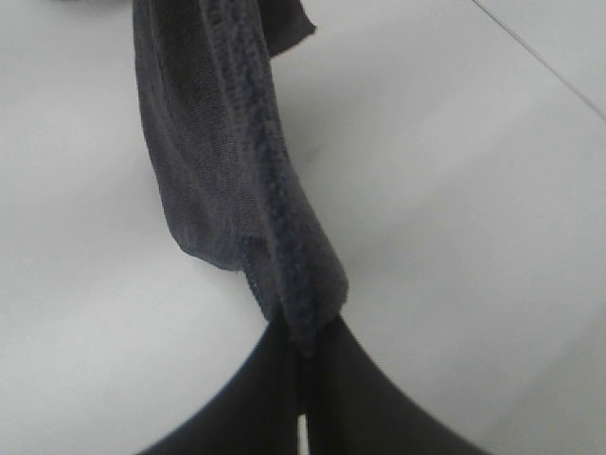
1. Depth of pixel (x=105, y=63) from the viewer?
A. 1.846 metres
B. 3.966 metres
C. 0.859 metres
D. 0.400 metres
D. 0.400 metres
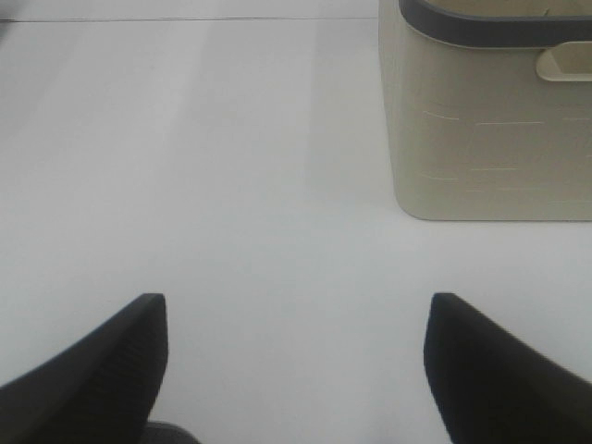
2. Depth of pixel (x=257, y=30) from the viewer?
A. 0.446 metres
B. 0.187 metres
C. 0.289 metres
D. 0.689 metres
D. 0.689 metres
